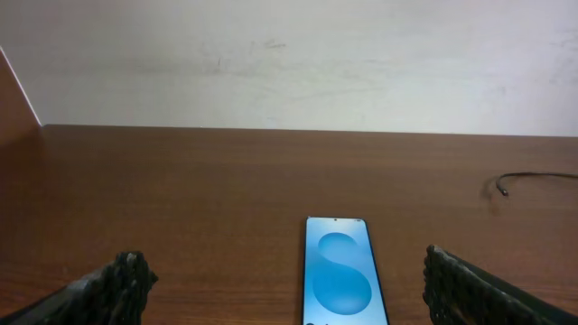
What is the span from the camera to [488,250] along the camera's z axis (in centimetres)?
33.6

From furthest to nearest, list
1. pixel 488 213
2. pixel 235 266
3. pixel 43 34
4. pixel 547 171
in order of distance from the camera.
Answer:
pixel 43 34
pixel 547 171
pixel 488 213
pixel 235 266

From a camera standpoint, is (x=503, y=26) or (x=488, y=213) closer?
(x=488, y=213)

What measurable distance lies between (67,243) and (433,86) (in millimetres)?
640

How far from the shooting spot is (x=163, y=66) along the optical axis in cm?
57.8

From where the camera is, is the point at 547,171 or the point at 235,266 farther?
the point at 547,171

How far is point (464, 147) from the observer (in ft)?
1.863

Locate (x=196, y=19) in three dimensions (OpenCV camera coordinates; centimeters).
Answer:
(-17.0, -26.2, 53.3)

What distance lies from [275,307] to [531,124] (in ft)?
2.127

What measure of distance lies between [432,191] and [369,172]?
0.320ft

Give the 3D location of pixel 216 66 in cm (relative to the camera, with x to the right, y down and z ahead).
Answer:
(-14.4, -18.9, 57.3)

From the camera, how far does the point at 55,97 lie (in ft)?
2.033

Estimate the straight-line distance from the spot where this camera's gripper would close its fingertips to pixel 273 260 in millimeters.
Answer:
238

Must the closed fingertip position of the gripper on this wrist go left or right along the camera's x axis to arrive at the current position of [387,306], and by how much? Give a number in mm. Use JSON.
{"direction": "right", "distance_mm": 93}

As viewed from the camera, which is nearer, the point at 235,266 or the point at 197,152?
the point at 235,266

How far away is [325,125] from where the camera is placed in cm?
62.3

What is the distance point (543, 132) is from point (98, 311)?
2.616 ft

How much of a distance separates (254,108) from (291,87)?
0.296 feet

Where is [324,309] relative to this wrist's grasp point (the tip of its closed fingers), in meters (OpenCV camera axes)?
(0.033, 0.099, 0.170)

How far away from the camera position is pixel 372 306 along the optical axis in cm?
26.8

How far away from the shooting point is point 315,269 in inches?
12.02

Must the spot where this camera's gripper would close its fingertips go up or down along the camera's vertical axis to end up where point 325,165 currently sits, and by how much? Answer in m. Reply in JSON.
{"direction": "up", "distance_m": 0.029}

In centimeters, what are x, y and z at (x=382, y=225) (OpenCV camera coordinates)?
(11.8, 7.9, 37.3)

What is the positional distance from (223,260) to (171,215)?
11.2cm

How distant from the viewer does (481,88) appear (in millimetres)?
571

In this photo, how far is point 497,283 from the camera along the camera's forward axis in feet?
0.224

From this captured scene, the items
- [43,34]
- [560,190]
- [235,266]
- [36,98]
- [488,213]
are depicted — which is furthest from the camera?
[36,98]
